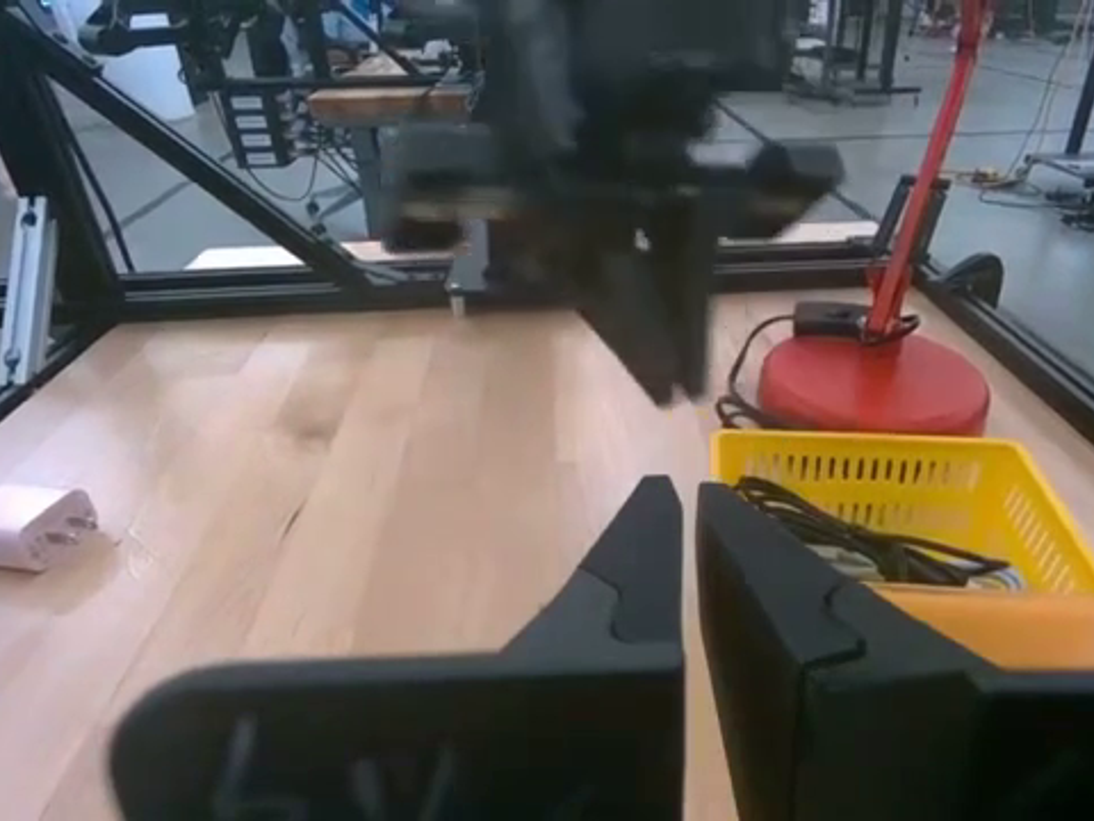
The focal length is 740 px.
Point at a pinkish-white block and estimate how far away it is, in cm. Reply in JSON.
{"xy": [10, 525], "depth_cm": 36.1}
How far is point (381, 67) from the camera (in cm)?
188.1
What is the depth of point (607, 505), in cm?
41.4
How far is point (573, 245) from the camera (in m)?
0.270
